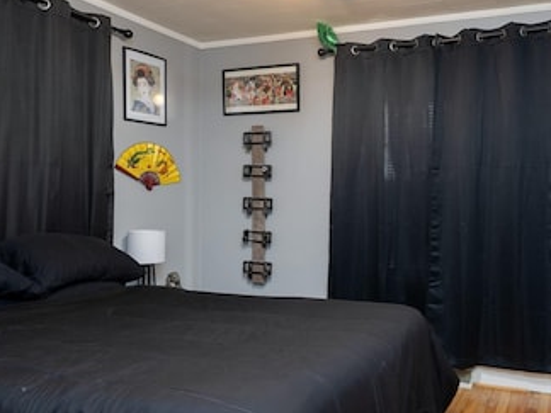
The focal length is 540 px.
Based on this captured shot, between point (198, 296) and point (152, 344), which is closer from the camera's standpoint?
point (152, 344)

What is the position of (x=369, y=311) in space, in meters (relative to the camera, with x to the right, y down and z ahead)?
(0.41, 0.46, 2.28)

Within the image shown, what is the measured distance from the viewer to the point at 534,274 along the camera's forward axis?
3130 mm

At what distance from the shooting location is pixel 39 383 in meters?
1.49

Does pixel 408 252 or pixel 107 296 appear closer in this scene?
pixel 107 296

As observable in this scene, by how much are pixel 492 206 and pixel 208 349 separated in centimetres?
225

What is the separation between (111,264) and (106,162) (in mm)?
821

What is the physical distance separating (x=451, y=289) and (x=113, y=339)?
223 cm

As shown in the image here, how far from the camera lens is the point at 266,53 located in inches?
168

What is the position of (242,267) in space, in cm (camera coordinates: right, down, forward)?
(-24, 49, 434)

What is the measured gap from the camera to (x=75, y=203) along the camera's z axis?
3420 mm

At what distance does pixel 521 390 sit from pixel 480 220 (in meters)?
1.15

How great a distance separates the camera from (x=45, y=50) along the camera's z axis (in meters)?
3.28

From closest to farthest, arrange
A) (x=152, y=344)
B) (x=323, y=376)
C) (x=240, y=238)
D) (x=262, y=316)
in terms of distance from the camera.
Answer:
(x=323, y=376) < (x=152, y=344) < (x=262, y=316) < (x=240, y=238)

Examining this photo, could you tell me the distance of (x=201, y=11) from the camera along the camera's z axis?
3785 mm

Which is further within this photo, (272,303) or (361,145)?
(361,145)

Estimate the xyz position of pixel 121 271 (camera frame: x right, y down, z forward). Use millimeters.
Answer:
(-824, 362, 3112)

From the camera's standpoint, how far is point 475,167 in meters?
3.34

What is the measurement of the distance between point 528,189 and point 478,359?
1.14 m

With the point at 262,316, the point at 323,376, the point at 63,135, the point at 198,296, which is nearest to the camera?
the point at 323,376

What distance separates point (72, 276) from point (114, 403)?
63.3 inches

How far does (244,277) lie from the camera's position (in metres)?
4.33

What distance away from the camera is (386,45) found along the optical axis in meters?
3.68
